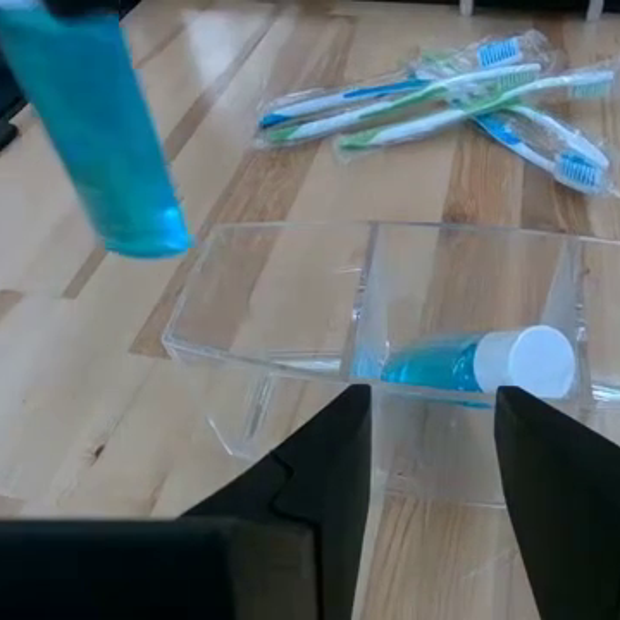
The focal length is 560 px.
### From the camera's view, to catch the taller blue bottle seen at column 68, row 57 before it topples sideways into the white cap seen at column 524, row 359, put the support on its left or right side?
right

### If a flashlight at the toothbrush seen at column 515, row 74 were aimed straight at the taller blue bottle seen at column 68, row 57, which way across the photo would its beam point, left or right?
left

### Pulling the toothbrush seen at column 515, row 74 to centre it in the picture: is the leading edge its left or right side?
left

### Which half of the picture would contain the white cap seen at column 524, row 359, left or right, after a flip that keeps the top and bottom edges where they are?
left

